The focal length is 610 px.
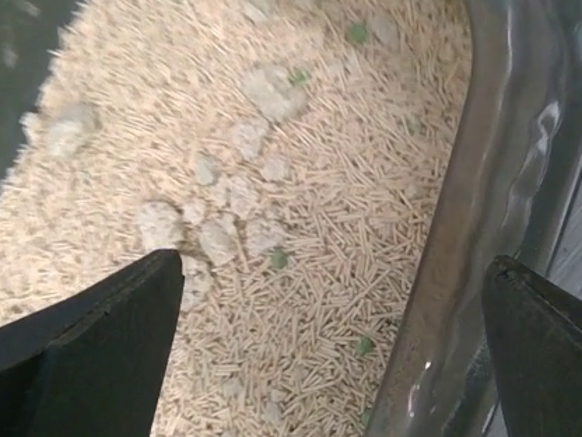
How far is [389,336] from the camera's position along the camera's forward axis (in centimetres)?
24.1

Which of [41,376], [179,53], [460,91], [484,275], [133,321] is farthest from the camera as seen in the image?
[179,53]

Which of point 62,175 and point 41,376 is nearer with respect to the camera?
point 41,376

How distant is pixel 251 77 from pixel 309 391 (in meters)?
0.134

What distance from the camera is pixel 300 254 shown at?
252mm

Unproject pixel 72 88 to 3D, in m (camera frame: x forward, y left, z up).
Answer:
(0.296, 0.104, 0.062)

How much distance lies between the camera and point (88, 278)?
285 millimetres

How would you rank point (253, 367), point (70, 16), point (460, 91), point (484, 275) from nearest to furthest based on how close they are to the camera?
point (484, 275), point (460, 91), point (253, 367), point (70, 16)

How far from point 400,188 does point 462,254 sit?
0.299 feet

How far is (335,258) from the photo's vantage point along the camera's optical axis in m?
0.247

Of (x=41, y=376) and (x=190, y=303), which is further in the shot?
(x=190, y=303)

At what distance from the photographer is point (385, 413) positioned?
17.1 centimetres

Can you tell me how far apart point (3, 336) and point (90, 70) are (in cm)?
22.1

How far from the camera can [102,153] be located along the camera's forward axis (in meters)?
0.286

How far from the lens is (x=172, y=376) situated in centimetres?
26.9

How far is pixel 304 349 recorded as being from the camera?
25.0cm

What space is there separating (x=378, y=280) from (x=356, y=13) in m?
0.113

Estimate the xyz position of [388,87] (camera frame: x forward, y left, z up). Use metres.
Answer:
(0.244, -0.040, 0.054)

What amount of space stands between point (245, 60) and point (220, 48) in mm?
14

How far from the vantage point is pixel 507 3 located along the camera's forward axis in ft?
0.469

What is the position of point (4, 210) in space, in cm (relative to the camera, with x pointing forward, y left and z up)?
(30.2, 13.7, 0.4)

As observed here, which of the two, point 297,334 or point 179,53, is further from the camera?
point 179,53

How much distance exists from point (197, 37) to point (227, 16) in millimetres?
16
